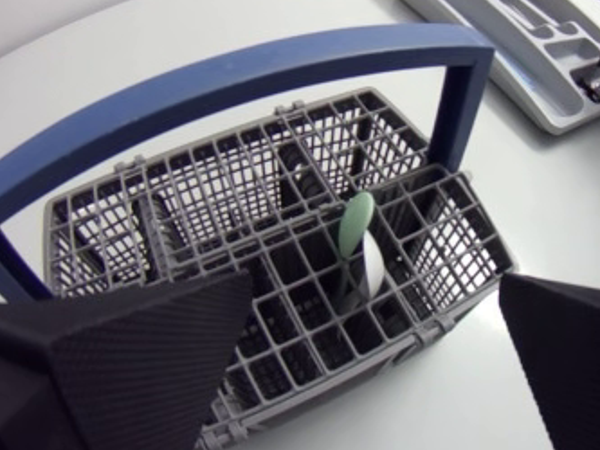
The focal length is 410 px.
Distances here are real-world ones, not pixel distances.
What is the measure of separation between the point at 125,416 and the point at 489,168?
0.380 metres

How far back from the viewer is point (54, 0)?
48.5 centimetres

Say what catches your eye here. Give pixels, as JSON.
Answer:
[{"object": "cutlery basket", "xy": [179, 220]}]

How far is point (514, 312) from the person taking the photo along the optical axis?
0.314 feet

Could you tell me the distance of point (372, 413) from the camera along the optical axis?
0.256m

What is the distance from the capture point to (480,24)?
48.0 centimetres

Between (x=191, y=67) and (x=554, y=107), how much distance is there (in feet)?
1.519

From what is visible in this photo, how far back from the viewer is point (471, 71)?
0.471 ft

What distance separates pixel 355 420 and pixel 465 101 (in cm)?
21.3

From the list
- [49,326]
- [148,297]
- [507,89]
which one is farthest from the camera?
[507,89]

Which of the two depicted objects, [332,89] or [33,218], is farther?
[332,89]

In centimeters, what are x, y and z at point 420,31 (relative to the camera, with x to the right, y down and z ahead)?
(4.1, -6.8, 12.7)

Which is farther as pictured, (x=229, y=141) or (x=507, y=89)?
(x=507, y=89)

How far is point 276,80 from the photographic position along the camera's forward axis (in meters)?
0.108

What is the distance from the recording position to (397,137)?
237mm

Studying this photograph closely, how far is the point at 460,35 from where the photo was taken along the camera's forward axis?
13.1cm

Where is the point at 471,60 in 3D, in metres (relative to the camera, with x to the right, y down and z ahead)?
(0.064, -0.063, 0.136)

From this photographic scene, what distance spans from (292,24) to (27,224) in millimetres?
397
